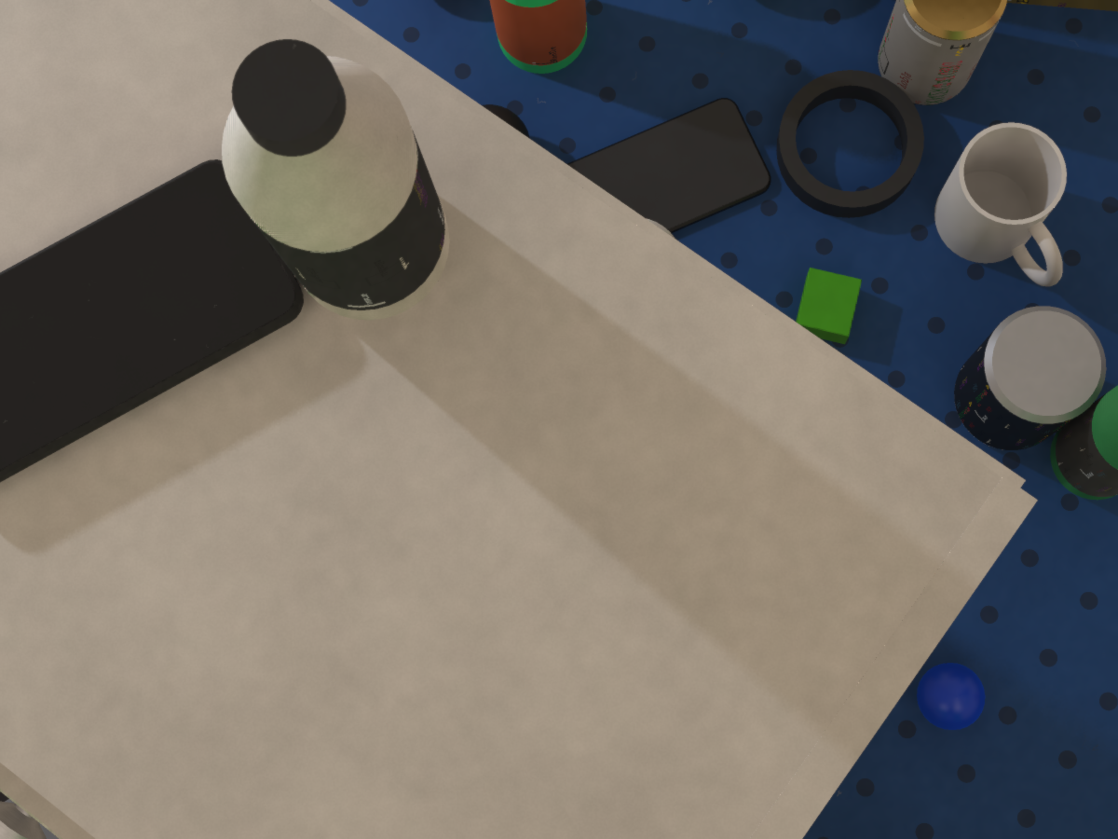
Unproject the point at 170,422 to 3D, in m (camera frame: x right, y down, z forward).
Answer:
(-0.141, 0.001, 0.611)

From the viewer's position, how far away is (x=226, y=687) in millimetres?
593

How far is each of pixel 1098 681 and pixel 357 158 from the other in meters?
0.777

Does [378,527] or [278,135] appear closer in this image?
[278,135]

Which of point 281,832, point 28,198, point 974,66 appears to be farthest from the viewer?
point 974,66

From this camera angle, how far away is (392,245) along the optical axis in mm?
544

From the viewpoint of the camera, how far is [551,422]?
604 millimetres

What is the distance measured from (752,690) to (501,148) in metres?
0.216

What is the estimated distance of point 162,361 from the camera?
0.606m

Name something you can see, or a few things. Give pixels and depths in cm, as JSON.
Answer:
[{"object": "bottle", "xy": [334, 179], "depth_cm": 49.5}, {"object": "phone", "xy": [683, 166], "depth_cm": 117.3}]

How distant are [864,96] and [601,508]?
26.10 inches

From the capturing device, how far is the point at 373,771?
0.585 metres

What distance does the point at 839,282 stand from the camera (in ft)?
3.728

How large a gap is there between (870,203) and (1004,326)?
152mm

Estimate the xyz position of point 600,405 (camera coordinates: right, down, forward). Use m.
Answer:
(0.015, -0.005, 0.604)

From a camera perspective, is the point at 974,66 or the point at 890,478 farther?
the point at 974,66

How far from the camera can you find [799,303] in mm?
1160

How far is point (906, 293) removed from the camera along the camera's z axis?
115.8cm
